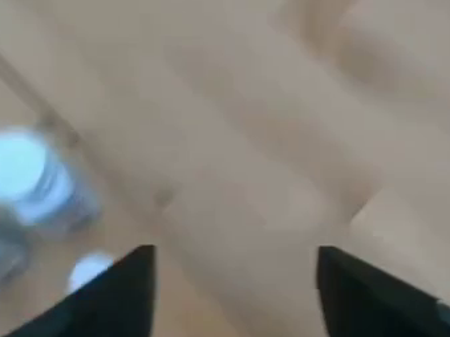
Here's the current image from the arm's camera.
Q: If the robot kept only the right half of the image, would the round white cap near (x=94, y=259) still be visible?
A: No
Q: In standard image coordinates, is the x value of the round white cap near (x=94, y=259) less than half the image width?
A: Yes
